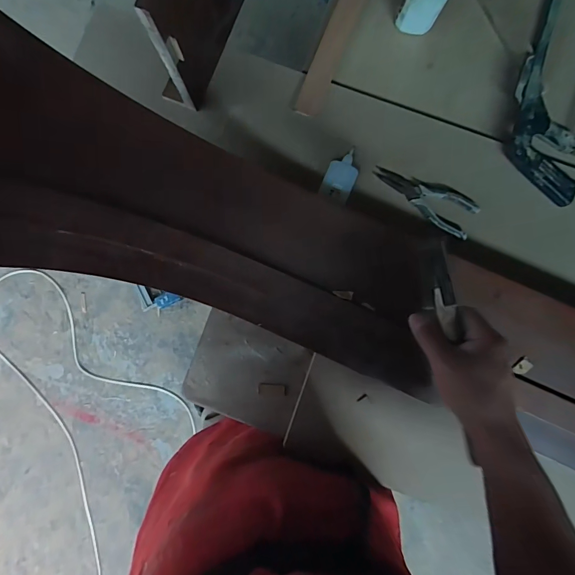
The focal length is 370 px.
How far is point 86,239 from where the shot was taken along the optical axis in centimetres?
40.4

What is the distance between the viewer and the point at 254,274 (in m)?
0.53

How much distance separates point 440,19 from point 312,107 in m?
0.27

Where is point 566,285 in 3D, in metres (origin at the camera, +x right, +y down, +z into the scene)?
(0.418, -0.006, 0.580)

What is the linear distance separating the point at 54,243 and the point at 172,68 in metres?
0.28

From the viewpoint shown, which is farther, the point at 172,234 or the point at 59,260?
the point at 172,234

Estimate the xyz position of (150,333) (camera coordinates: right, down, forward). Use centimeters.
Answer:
(-54.3, 17.1, 142.5)

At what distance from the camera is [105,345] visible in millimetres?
1402

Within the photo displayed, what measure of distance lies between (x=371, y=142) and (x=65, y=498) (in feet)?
5.33

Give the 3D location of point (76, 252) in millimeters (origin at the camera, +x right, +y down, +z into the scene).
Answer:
(-240, -41, 400)

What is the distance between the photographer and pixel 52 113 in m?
0.32

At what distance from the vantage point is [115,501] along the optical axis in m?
1.41

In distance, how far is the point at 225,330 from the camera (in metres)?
0.59

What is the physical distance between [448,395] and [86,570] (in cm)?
166.7

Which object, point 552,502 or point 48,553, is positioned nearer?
point 552,502

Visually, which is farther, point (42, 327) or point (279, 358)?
point (42, 327)

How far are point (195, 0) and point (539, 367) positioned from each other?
699 millimetres

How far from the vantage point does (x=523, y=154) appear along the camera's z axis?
0.56m

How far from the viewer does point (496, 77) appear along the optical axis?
58.9 centimetres

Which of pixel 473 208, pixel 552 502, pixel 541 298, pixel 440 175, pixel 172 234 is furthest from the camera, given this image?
pixel 440 175

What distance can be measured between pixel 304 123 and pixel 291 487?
50.3 cm

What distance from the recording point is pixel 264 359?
59.1 centimetres

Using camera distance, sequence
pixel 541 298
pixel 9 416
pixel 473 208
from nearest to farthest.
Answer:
1. pixel 541 298
2. pixel 473 208
3. pixel 9 416
